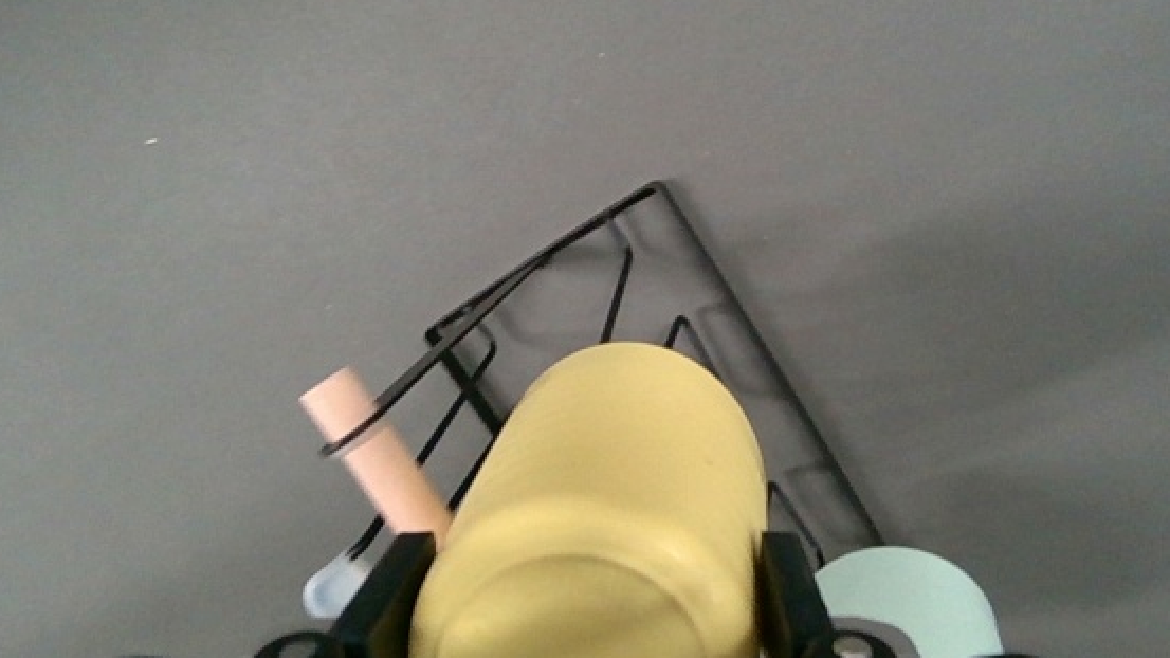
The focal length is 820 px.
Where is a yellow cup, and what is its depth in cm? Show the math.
Location: (589, 650)
Edges: (434, 564), (753, 580)
Size in pixels = √((753 - 434)² + (580 - 564)²) = 319 px
True size ≈ 5.3 cm
Depth = focal length · true size / size in pixels = 820 · 5.3 / 319 = 13.6 cm
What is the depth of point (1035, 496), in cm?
36.4
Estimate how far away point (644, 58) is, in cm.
33.9
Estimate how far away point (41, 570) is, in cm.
47.2
